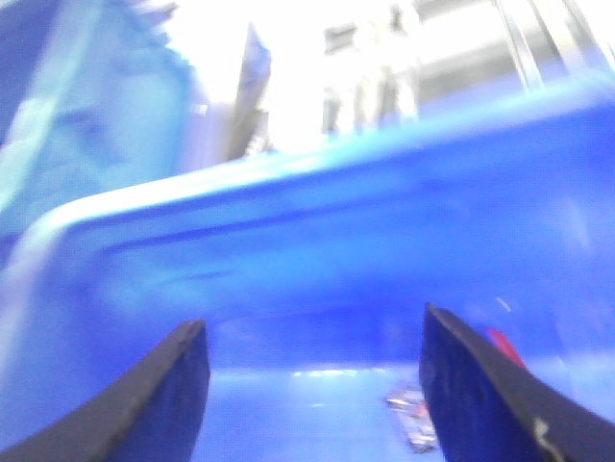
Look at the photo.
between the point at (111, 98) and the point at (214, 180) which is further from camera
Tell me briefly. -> The point at (111, 98).
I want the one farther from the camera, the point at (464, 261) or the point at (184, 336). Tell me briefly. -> Probably the point at (464, 261).
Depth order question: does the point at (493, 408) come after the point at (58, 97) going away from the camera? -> no
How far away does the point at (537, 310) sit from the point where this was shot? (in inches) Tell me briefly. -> Depth: 10.9 inches.
